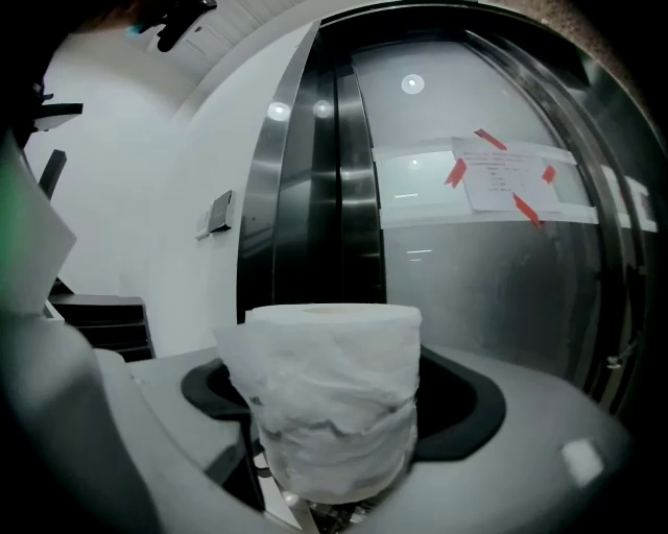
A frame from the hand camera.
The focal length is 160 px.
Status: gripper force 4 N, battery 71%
Estimate the camera's range to pixel [355, 123]. Approximately 40.2 cm
Looking at this photo, what's the depth of the spot at pixel [344, 189]? Approximately 39.0 cm
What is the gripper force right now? The gripper force is 4 N.
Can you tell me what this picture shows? A wide-angle view shows a white paper roll held in front of a dark-framed glass panel with a taped-up note, beside a plain white wall.
How much distance lies between the spot at pixel [344, 189] and pixel [227, 192], point to point? Approximately 29.4 cm
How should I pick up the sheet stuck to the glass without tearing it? Peel the red tape off slowly first
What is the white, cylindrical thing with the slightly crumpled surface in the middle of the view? A roll of paper
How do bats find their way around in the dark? Many bats make high-pitched calls and listen for the echoes.
